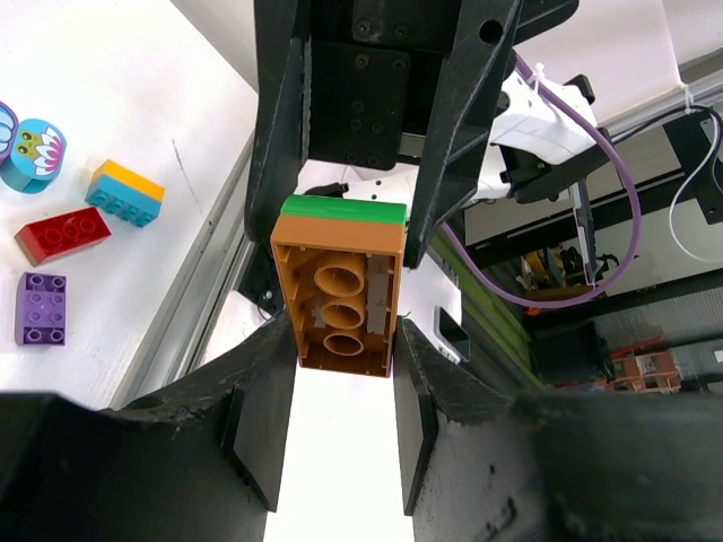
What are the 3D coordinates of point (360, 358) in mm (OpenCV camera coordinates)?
(0, 29, 153)

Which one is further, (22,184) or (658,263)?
(658,263)

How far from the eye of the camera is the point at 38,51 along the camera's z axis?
18.02 inches

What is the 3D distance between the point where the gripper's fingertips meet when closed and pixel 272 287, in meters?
0.465

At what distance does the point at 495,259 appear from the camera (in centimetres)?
382.3

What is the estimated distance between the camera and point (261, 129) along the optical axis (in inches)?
5.56

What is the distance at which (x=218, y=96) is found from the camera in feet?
2.144

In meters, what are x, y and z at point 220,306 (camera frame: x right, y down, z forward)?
(-0.172, 0.039, 0.541)

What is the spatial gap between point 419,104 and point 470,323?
318.5 cm

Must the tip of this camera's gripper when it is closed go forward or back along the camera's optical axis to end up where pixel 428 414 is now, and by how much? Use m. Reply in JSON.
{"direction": "back", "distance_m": 0.076}

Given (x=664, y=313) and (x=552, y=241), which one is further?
(x=664, y=313)

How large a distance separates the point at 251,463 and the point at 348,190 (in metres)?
0.480

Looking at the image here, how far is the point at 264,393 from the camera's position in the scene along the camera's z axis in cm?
10.1

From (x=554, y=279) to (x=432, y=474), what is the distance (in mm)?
4771

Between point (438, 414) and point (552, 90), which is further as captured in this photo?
point (552, 90)

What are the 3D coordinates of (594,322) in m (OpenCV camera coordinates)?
(2.145, 0.436, 4.055)

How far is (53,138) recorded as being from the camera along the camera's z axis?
1.345ft

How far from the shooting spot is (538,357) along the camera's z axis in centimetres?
416.9

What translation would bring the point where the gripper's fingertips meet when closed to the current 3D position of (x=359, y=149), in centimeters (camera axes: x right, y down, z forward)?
(0.5, -7.2, 4.8)

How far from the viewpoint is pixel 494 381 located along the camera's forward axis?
3.260 m

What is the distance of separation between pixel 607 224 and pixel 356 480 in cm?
356.2

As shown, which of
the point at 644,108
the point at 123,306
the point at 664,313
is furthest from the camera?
the point at 664,313

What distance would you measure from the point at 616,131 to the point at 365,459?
644 mm

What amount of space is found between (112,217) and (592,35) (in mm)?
679

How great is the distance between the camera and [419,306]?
93.7 centimetres

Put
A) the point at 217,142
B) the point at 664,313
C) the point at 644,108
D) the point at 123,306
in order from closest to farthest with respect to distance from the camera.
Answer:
the point at 123,306
the point at 217,142
the point at 644,108
the point at 664,313

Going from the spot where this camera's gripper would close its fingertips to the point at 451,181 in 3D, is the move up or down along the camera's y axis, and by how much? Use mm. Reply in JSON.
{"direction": "up", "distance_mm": 55}
